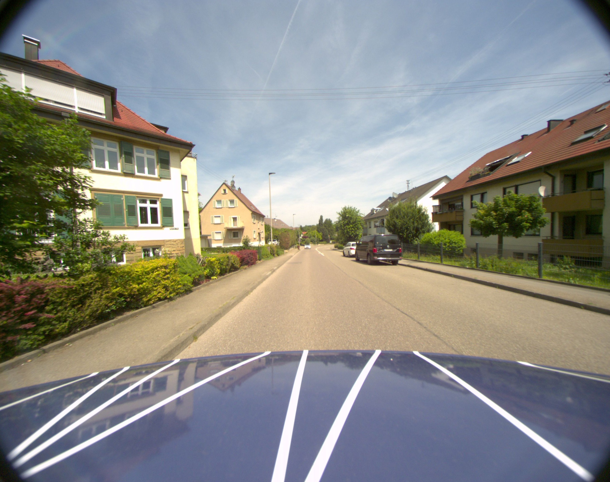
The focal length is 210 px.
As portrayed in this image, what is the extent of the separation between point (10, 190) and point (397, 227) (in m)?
22.9

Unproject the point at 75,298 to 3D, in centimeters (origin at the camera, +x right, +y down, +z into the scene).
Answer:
(-359, 85, 334)

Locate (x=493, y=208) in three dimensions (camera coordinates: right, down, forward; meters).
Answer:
(10.57, -1.97, 12.11)

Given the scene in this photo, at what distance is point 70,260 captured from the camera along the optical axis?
3257 mm

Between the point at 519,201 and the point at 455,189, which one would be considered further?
the point at 455,189

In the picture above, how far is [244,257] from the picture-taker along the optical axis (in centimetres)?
1087

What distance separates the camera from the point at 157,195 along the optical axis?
43.6 feet

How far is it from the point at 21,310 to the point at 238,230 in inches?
1390

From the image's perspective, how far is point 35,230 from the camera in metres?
3.48

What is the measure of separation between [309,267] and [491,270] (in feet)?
29.4

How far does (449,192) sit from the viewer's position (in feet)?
74.7

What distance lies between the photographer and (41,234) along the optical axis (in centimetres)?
308

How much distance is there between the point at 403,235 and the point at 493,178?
824 centimetres

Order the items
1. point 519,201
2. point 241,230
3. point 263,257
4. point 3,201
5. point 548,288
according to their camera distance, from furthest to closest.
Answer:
point 241,230, point 263,257, point 519,201, point 548,288, point 3,201

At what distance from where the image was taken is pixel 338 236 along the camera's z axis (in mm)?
54667

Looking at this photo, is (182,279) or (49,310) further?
(182,279)

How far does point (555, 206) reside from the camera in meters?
13.1

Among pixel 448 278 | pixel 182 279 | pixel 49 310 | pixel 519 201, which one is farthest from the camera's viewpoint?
pixel 519 201

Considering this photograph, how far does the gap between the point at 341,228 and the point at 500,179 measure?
30129 mm

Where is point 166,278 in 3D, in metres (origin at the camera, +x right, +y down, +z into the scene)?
(-3.26, 0.82, 5.01)

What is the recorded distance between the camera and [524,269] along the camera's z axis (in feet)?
31.9

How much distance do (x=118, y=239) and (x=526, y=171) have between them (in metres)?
26.5
